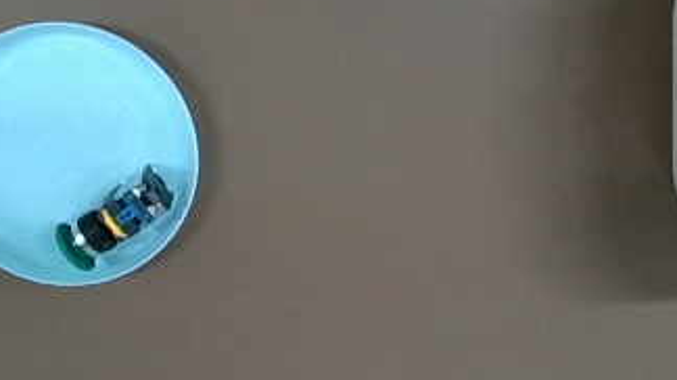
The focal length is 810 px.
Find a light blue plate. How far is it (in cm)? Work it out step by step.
Pixel: (51, 111)
Endpoints: (62, 24), (62, 285)
Span in pixels = 285 - 24 = 261 px
Physical span: about 18.3 cm
Distance from the camera = focal length * physical span / span in pixels = 810 * 18.3 / 261 = 56.8 cm
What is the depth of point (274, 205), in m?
0.576
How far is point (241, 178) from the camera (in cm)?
57.3
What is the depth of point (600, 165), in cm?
56.9
